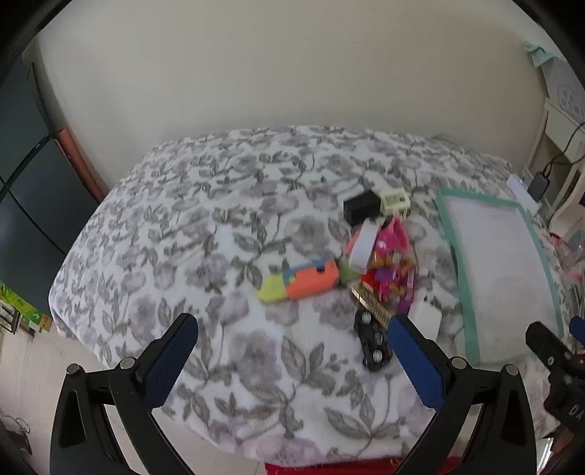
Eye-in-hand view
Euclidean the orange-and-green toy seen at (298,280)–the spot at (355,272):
7.5 centimeters
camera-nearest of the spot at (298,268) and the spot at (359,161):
the spot at (298,268)
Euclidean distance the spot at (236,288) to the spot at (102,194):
152.5 centimeters
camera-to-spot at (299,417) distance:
19.6 centimeters
